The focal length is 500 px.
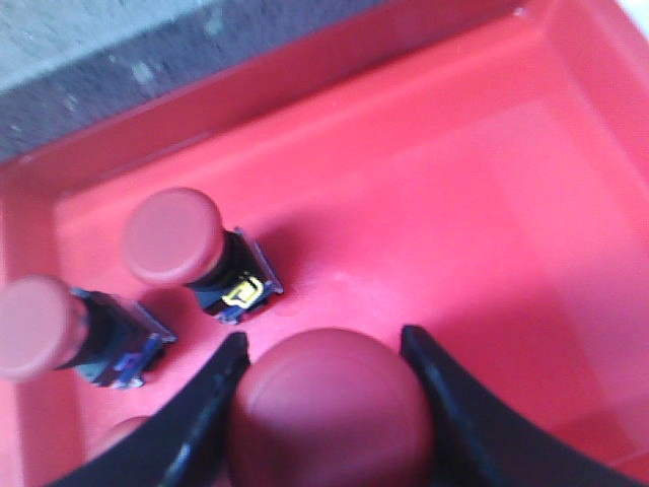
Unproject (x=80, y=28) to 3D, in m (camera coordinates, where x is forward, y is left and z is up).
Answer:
(0.196, 0.094, 0.079)

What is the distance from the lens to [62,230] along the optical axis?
27.8 cm

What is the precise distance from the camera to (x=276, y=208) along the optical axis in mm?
255

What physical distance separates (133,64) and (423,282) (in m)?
0.158

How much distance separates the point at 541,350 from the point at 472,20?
168 millimetres

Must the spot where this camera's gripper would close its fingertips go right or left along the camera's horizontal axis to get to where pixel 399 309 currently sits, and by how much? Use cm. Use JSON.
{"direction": "right", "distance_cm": 3.2}

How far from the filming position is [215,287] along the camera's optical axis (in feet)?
0.654

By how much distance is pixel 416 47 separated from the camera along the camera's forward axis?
0.874ft

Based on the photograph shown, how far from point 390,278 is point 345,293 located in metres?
0.022

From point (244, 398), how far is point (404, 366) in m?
0.029

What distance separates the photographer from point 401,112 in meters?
0.258

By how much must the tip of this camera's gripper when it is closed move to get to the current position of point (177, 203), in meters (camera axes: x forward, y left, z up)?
(0.063, 0.055, 0.042)

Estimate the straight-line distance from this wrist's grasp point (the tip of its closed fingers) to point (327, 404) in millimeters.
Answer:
33

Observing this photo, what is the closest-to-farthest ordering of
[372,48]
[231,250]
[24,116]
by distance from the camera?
[231,250] → [24,116] → [372,48]

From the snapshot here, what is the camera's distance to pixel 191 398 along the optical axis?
0.276 ft

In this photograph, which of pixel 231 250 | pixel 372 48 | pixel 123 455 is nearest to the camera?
pixel 123 455

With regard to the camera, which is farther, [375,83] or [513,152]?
[375,83]

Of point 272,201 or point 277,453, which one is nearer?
point 277,453

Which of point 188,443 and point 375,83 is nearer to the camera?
point 188,443

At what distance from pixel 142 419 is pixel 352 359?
0.099m

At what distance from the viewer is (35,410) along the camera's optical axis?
0.745 ft

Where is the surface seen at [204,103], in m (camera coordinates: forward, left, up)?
(0.257, 0.060, 0.066)

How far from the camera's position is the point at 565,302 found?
213 mm

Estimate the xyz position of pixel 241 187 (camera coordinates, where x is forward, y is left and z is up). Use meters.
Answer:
(0.262, 0.042, 0.023)

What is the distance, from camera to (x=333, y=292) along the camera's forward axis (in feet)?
0.771

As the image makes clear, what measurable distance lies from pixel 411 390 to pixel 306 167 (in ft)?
0.601

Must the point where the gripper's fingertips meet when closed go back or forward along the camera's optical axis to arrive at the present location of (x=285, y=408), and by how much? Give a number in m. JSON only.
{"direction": "back", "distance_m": 0.032}
